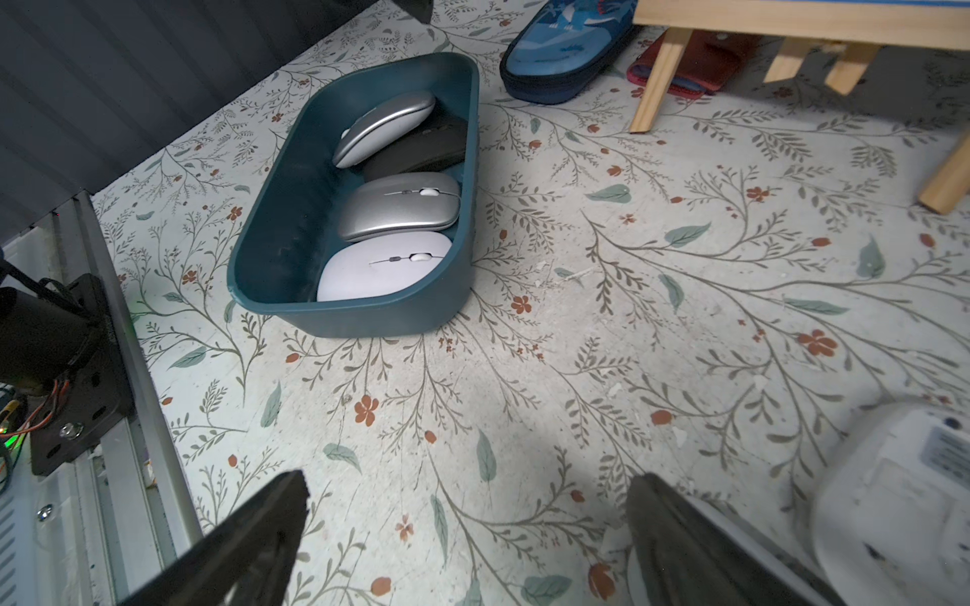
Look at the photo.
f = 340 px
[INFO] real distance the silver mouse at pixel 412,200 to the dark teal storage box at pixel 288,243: 10.3 centimeters
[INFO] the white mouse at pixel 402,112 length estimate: 10.3 centimeters
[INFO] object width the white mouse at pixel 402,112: 3.4 centimeters
